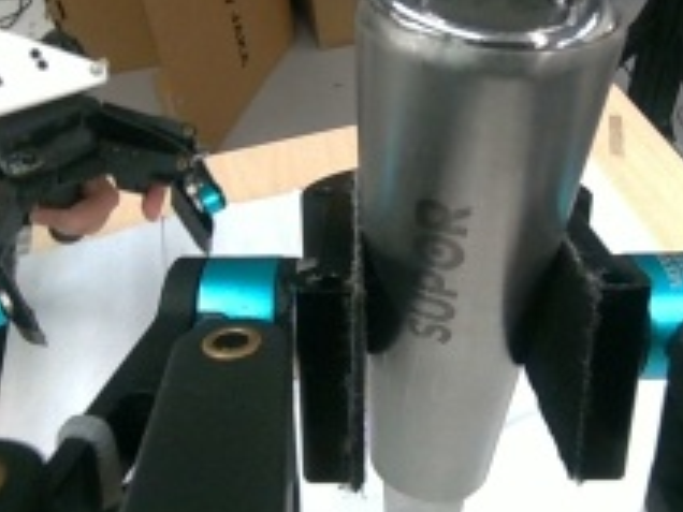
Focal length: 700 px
Looking through the camera, pixel (504,394) is about 11.5 centimeters away.
From where the picture was taken, pixel (249,239) is about 58.6 centimeters away.
The actual distance between pixel (658,159) and pixel (584,291) is close to 61.7 centimeters.
The real-world distance between pixel (249,239) and pixel (446,272) is approximately 50.8 centimeters.
In camera coordinates, pixel (584,291) has a depth of 8.2 centimeters.
The camera is separated from pixel (349,111) by 171.2 centimeters.
From the camera's viewpoint, the farther of pixel (658,159) and pixel (446,272) is pixel (658,159).
The camera is separated from pixel (404,330) by 9.5 centimeters.
